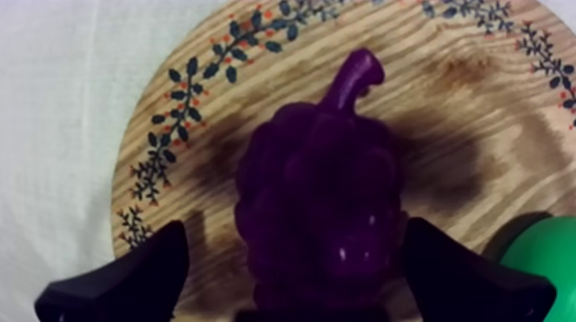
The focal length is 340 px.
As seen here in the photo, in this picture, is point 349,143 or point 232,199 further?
point 232,199

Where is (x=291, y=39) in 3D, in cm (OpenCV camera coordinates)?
(0.1, -5.6, 14.8)

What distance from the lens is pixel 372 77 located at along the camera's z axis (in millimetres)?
119

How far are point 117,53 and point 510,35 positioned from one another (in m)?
0.216

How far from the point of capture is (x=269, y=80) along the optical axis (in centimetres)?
15.4

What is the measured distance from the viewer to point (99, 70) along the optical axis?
0.179 meters

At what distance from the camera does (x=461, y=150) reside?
149mm

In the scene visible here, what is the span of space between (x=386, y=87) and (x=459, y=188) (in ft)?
0.205

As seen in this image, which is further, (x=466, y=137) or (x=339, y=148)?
(x=466, y=137)

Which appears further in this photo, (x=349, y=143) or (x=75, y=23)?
(x=75, y=23)

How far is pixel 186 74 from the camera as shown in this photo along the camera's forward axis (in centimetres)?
15.7

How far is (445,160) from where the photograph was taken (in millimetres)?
152

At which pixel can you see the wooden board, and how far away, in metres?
(483, 111), 0.144 metres

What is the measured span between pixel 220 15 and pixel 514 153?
6.40 inches

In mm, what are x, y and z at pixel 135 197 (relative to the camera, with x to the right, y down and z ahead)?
(-85, 20, 173)

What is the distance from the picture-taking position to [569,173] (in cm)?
13.5

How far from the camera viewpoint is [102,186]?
18.9cm

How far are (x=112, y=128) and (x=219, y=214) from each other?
0.085 m

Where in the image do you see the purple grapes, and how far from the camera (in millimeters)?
(323, 198), 107 millimeters
